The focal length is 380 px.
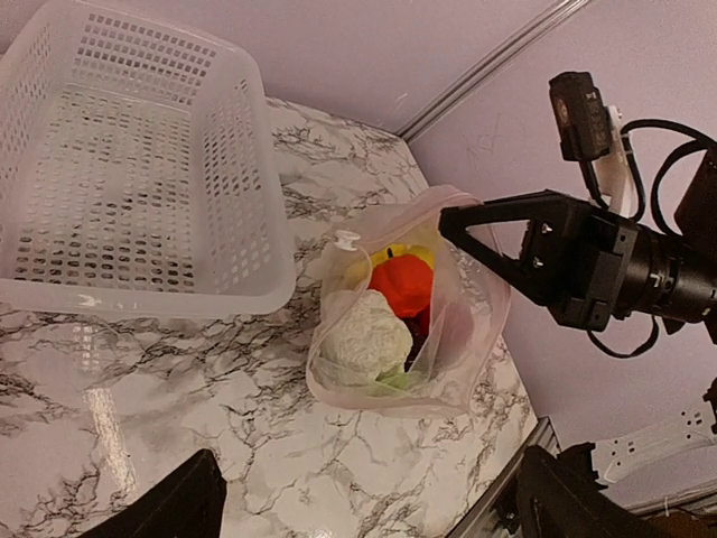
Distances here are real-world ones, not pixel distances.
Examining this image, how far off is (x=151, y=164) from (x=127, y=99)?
0.109m

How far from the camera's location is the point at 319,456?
0.343 metres

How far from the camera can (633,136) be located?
56.2 cm

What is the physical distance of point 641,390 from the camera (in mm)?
581

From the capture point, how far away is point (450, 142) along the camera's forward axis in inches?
31.99

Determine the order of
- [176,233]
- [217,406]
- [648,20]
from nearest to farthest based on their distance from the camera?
[217,406]
[176,233]
[648,20]

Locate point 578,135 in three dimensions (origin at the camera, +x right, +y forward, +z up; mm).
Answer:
(120, 180, 80)

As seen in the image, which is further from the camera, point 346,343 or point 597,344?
point 597,344

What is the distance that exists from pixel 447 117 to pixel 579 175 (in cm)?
33.4

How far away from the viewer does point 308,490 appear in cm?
31.5

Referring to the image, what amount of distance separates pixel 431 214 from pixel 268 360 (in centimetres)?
22.4

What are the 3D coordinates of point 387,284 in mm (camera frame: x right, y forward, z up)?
(23, 399, -8)

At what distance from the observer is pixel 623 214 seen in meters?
0.181

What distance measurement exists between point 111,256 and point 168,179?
11.7 centimetres

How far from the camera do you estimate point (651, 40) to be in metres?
0.500

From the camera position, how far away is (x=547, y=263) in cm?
20.2

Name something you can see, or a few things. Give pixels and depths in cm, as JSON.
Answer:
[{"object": "bag", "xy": [471, 325], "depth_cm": 24.4}]

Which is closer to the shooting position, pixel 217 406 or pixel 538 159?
pixel 217 406
